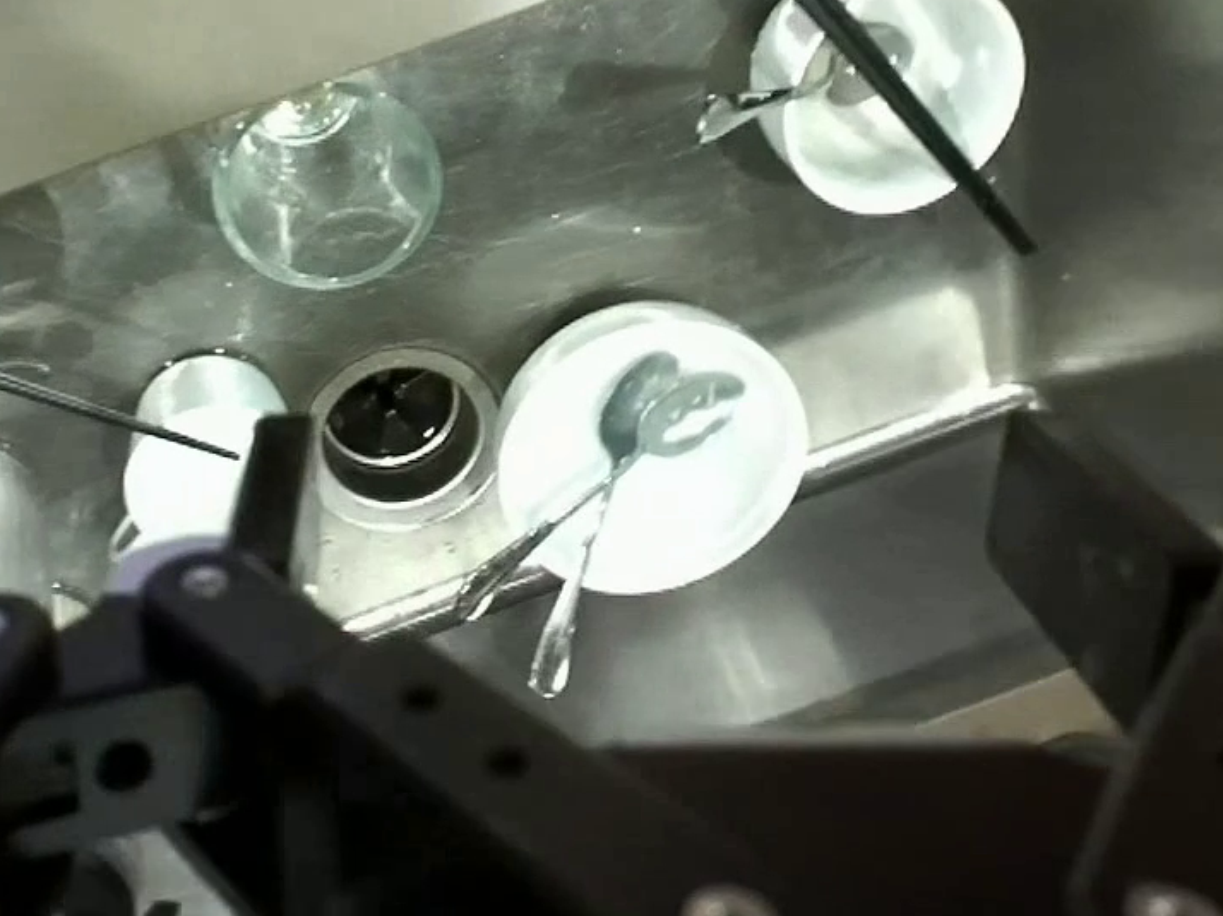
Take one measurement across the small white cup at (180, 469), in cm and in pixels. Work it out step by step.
Actual size ≈ 10.2 cm
Opposite edges: (146, 541), (233, 359)
Apparent size = √((233 - 146)² + (541 - 359)²) = 202 px
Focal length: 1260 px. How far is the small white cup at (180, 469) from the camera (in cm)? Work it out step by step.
Depth = focal length × actual size / apparent size = 1260 × 10.2 / 202 = 63.6 cm
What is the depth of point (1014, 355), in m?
0.712
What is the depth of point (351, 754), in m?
0.088
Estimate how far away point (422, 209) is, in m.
0.491
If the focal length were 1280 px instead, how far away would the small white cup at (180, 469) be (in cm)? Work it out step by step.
Depth = focal length × actual size / apparent size = 1280 × 10.2 / 202 = 64.6 cm
